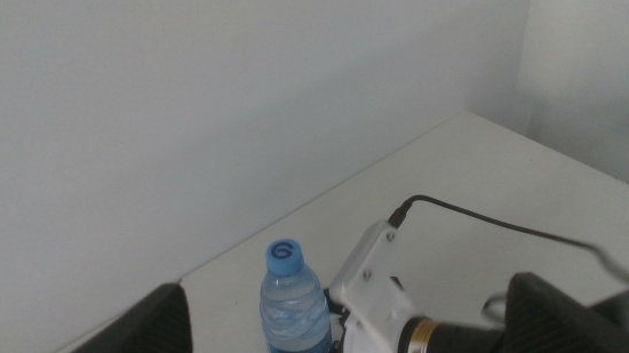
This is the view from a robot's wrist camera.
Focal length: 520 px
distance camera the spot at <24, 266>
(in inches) 20.3 in or so.
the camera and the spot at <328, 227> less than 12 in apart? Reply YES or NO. NO
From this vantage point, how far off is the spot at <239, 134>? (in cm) Approximately 60.9 cm.
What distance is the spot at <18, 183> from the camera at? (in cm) The spot at <18, 183> sits about 47.9 cm away.
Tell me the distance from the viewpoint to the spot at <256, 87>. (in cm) The spot at <256, 87> sits about 59.5 cm away.
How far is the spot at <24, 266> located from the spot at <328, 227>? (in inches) Looks like 14.4 in.
